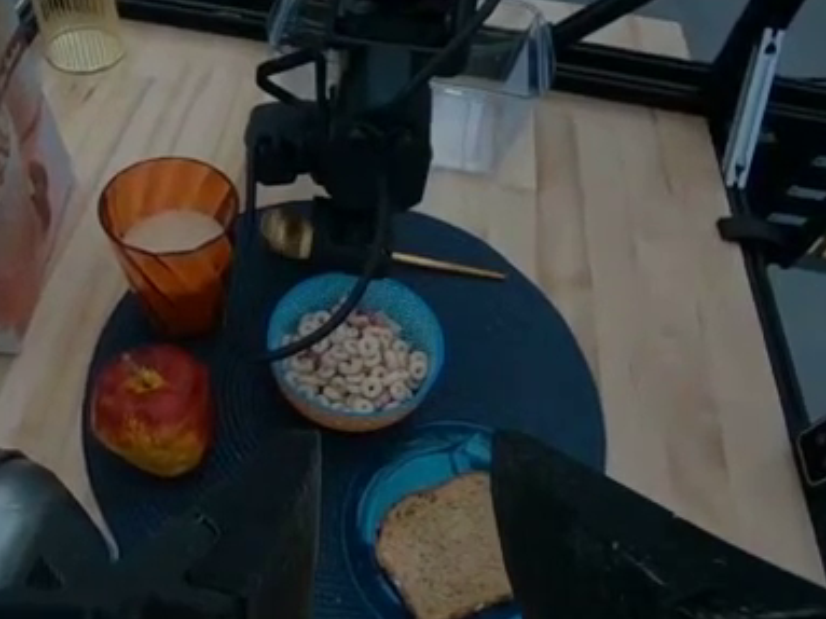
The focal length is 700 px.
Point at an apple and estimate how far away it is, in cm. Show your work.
Location: (149, 400)
Endpoints: (152, 346), (152, 473)
Apparent size = 473 − 346 = 127 px
Physical size ≈ 7.9 cm
Distance = focal length × physical size / apparent size = 700 × 7.9 / 127 = 43.5 cm
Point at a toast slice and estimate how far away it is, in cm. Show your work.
Location: (438, 551)
Endpoints: (423, 493), (469, 616)
Apparent size = √((469 − 423)² + (616 − 493)²) = 131 px
Physical size ≈ 8.2 cm
Distance = focal length × physical size / apparent size = 700 × 8.2 / 131 = 43.8 cm
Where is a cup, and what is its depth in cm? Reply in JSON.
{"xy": [169, 199], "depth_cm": 49.5}
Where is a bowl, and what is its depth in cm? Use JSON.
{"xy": [389, 298], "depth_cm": 51.3}
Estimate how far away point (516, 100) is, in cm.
59.8
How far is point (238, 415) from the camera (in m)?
0.499
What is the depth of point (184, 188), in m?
0.491
